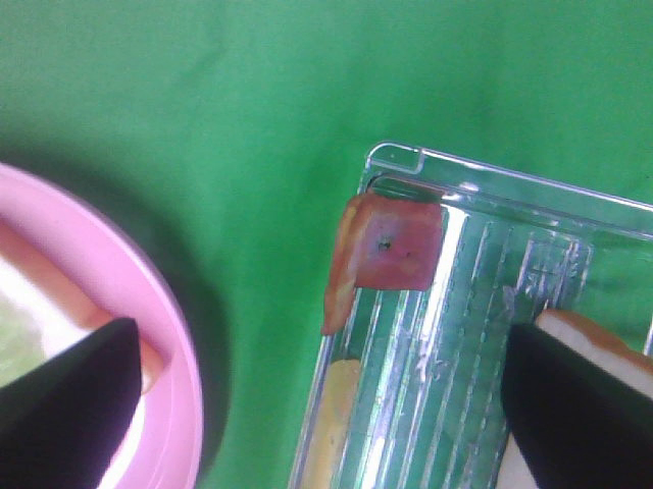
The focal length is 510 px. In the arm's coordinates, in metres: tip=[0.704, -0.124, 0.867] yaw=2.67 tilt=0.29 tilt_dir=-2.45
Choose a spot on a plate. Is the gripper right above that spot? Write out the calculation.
Plate: at (157, 455)
Where the gripper would land: (292, 273)
Offset right in the picture: about -0.058 m
Offset up in the picture: about -0.076 m
Picture right, in the arm's axes = (cos(yaw), sin(yaw)) = (cos(2.67), sin(2.67)) = (-0.891, 0.454)
Picture up, in the arm's axes = (-sin(yaw), cos(yaw)) = (-0.454, -0.891)
Move = offset right * picture right + offset up * picture up = -0.058 * (-0.891, 0.454) + (-0.076) * (-0.454, -0.891) = (0.086, 0.041) m
Target = tip + move = (0.704, -0.124) + (0.086, 0.041) = (0.790, -0.083) m
Length of the move = sqrt(0.086^2 + 0.041^2) = 0.095 m
Lined up (within 0.02 m)? 0.095 >= 0.02, so no
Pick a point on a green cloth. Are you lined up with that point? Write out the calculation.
Green cloth: at (216, 124)
Where the gripper would land: (292, 273)
Offset right in the picture: about -0.033 m
Offset up in the picture: about 0.064 m
Picture right, in the arm's axes = (cos(yaw), sin(yaw)) = (cos(2.67), sin(2.67)) = (-0.891, 0.454)
Picture up, in the arm's axes = (-sin(yaw), cos(yaw)) = (-0.454, -0.891)
Move = offset right * picture right + offset up * picture up = -0.033 * (-0.891, 0.454) + 0.064 * (-0.454, -0.891) = (0.000, -0.072) m
Target = tip + move = (0.704, -0.124) + (0.000, -0.072) = (0.704, -0.196) m
Length of the move = sqrt(0.000^2 + (-0.072)^2) = 0.072 m
Lined up (within 0.02 m)? 0.072 >= 0.02, so no
